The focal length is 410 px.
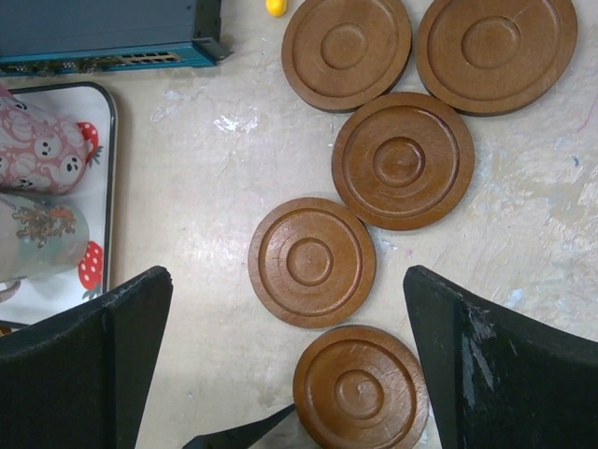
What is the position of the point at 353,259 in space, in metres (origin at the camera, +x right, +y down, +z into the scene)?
(0.044, 0.028, 0.329)

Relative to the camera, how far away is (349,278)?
1.081 feet

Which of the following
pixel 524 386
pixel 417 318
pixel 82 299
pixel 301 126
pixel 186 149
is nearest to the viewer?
pixel 524 386

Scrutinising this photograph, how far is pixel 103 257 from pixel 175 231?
0.256 ft

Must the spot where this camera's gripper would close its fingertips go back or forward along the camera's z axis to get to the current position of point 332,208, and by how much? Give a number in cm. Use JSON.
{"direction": "forward", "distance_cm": 18.5}

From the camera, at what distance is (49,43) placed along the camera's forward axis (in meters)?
0.399

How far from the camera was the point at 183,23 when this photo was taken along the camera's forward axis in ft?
1.150

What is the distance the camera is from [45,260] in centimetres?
37.6

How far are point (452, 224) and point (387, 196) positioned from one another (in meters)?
0.054

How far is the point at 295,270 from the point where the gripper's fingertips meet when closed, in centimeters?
19.9

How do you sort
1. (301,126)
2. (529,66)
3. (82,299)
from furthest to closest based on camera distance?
(82,299) > (301,126) > (529,66)

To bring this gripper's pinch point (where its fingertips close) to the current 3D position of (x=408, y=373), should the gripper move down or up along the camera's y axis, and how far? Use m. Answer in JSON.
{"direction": "down", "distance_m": 0.099}

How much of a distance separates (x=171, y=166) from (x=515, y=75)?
306mm

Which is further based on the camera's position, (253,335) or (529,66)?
(253,335)

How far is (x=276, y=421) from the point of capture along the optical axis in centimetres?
31.7

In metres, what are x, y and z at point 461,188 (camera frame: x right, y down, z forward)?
(0.121, -0.027, 0.305)

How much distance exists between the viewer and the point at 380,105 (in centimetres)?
32.7

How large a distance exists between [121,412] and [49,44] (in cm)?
42.5

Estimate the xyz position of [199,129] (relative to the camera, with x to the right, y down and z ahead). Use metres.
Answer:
(-0.096, -0.091, 0.391)

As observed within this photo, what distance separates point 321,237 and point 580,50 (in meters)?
0.233

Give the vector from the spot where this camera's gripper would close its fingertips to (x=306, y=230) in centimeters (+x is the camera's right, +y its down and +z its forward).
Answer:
(1.1, -1.2, 19.3)

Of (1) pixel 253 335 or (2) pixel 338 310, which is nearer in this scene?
(2) pixel 338 310

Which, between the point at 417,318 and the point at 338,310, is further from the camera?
the point at 338,310

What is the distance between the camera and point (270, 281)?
35.0 centimetres

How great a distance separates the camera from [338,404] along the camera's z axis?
330mm

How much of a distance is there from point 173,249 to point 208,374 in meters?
0.124

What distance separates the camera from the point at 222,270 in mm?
377
